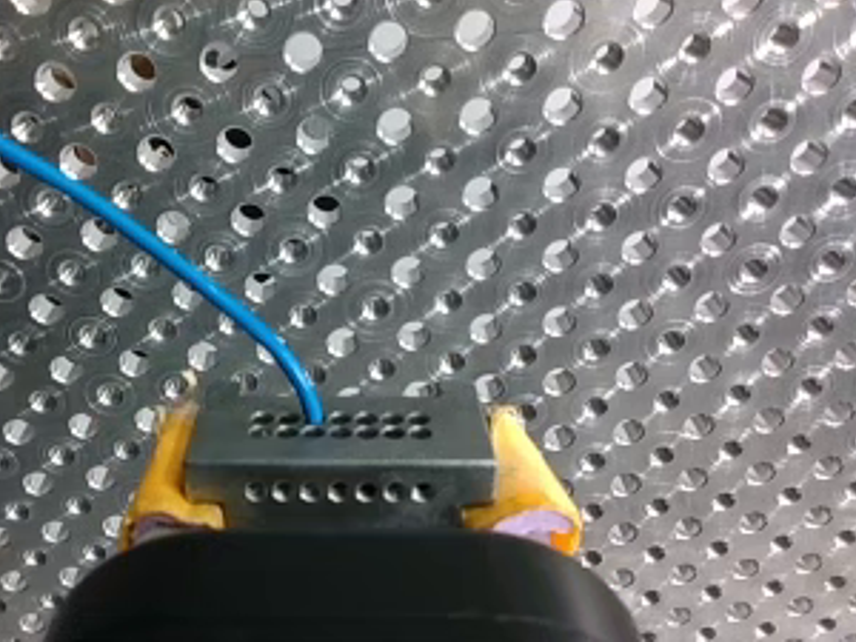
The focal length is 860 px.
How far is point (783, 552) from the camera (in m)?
0.279
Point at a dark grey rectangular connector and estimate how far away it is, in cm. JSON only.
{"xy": [378, 469], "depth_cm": 11.4}
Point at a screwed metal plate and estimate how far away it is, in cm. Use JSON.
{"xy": [554, 192], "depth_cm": 22.0}
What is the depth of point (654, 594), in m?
0.294
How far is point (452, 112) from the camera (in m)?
0.210
